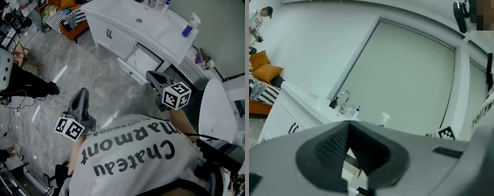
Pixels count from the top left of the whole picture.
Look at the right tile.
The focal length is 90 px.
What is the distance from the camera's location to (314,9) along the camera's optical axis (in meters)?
1.33

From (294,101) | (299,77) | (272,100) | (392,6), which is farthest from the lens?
(392,6)

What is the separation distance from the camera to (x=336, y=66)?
116.3 cm

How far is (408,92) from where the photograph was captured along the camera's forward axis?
133.0 cm

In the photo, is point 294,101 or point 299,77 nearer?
point 294,101

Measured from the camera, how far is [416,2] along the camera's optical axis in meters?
1.07

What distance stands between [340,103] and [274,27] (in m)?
2.98

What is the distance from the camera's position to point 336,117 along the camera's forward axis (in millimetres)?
967

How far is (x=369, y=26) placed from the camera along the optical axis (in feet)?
4.11

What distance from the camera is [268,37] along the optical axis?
47.99 inches

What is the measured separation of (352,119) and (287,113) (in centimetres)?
62.7

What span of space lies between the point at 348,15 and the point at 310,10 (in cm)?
117.6

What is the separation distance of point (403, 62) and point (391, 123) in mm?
893

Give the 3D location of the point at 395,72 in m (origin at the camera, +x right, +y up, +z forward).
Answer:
(0.364, 0.365, 1.354)

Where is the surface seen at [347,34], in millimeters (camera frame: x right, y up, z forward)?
(-356, 997, 1230)

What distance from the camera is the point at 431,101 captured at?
1.32 m

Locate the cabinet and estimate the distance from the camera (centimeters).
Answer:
[286,117], 60.7 centimeters

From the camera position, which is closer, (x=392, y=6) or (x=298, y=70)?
(x=298, y=70)
